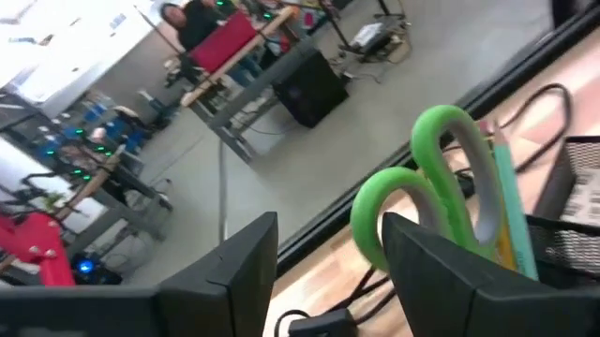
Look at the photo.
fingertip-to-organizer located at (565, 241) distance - 0.163 m.
